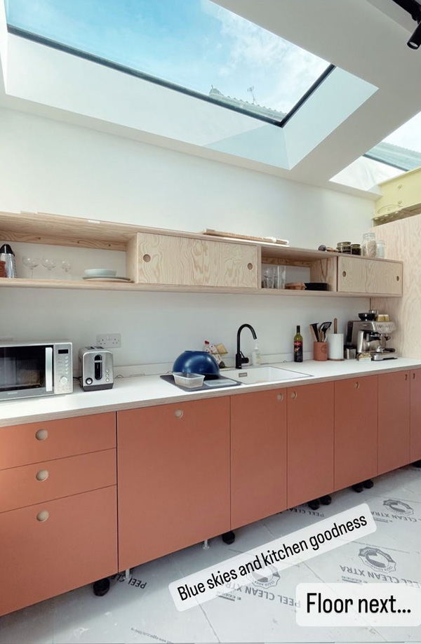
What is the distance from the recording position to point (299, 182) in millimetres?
2619

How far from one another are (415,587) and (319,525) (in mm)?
509

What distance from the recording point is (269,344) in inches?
97.3

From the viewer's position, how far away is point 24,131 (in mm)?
1694

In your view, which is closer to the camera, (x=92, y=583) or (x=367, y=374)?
(x=92, y=583)

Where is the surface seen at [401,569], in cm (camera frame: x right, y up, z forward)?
(93, -120, 150)

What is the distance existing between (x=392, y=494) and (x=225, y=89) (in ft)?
9.65

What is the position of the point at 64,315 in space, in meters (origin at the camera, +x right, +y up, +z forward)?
(-0.85, 0.04, 1.79)

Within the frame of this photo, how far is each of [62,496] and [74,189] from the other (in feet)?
5.22

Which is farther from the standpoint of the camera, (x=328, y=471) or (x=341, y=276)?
(x=341, y=276)

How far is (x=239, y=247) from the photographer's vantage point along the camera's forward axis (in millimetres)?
1915

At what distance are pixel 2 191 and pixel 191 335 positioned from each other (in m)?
1.37

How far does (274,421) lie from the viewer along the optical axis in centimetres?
172

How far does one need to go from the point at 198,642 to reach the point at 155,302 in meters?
1.64

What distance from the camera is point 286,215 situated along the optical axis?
2.57 meters

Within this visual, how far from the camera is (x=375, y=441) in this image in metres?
2.13

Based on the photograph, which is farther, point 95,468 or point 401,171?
point 401,171

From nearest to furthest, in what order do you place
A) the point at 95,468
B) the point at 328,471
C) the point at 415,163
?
1. the point at 95,468
2. the point at 328,471
3. the point at 415,163

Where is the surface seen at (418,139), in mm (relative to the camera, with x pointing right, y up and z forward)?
(1707, 1494, 2535)

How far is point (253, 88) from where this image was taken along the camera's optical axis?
6.63ft

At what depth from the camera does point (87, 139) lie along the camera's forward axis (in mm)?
1834

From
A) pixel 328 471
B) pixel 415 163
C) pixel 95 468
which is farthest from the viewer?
pixel 415 163

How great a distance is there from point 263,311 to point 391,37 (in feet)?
5.59
